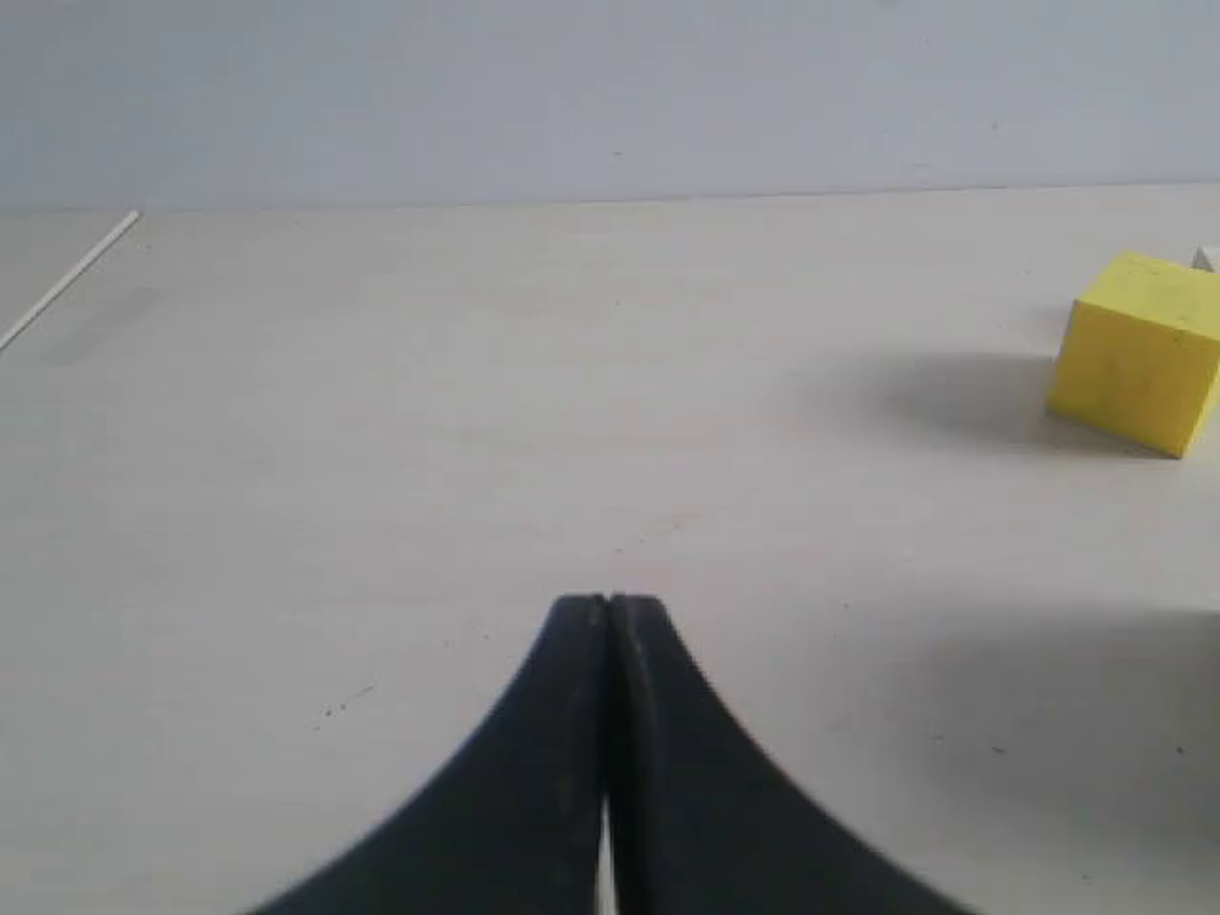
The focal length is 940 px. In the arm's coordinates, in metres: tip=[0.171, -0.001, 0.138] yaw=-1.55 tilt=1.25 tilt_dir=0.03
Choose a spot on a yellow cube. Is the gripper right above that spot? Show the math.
Yellow cube: at (1137, 366)
Where the gripper would land: below the image
Gap right in the image ≈ 0.215 m
Gap up in the image ≈ 0.251 m
Image right, in the arm's axes = (cos(yaw), sin(yaw)) = (cos(-1.55), sin(-1.55)) = (0.021, -1.000)
Image up, in the arm's axes = (-sin(yaw), cos(yaw)) = (1.000, 0.021)
Move = gap right * image right + gap up * image up = 0.215 * (0.021, -1.000) + 0.251 * (1.000, 0.021) = (0.256, -0.210) m
Target = tip + move = (0.171, -0.001) + (0.256, -0.210) = (0.427, -0.211) m
Distance to move = sqrt(0.256^2 + (-0.210)^2) = 0.331 m
Lined up (within 0.02 m)? 0.331 >= 0.02, so no
